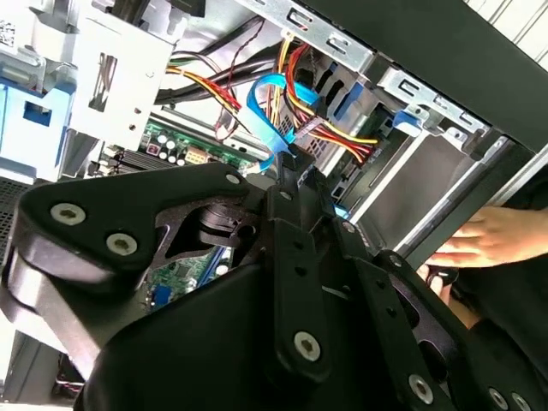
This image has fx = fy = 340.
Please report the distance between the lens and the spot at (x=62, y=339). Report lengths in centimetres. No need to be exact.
Looks like 7 centimetres.

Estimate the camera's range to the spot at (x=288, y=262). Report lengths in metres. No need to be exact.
That's 0.09 metres.

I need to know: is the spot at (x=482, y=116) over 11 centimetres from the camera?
Yes.

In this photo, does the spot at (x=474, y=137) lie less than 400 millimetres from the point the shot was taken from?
Yes.

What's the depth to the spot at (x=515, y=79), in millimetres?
Depth: 180 millimetres.

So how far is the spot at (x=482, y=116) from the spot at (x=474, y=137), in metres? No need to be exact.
Approximately 0.02 metres.

